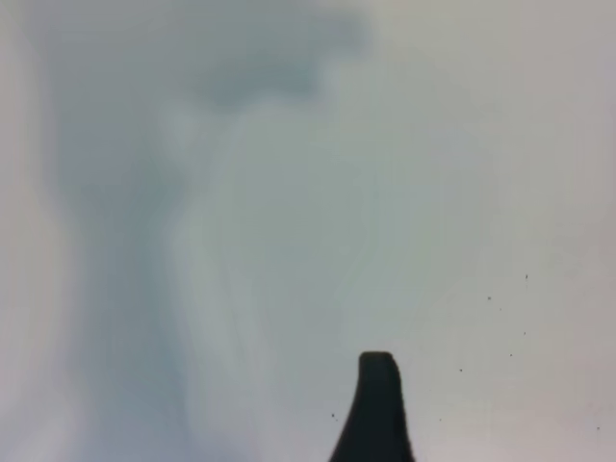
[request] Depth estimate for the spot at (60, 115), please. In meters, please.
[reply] roughly 0.310 m
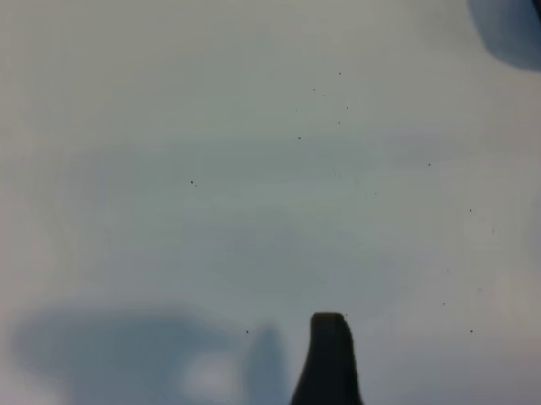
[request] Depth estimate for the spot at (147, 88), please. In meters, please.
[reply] roughly 0.405 m
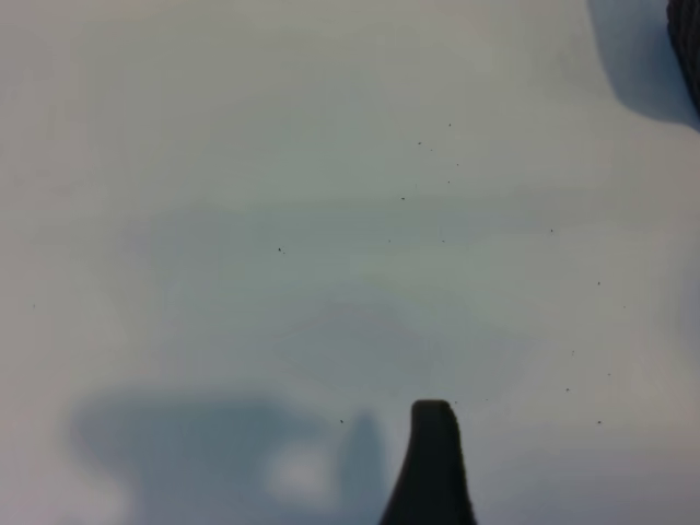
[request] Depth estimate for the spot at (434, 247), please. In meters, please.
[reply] roughly 0.384 m
